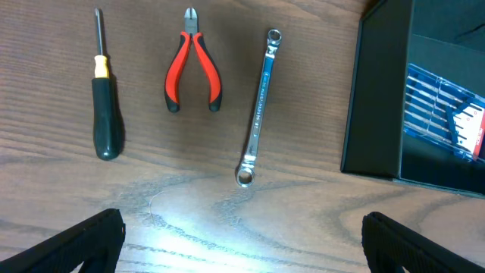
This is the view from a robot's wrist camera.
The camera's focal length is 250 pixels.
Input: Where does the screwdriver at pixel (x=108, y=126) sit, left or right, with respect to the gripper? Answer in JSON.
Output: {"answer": "left"}
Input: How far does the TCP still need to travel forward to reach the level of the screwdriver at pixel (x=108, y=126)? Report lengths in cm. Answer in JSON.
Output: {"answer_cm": 13.0}
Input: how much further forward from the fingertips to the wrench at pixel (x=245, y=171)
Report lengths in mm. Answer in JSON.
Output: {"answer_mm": 136}
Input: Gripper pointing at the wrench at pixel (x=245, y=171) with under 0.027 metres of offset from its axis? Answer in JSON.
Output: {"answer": false}
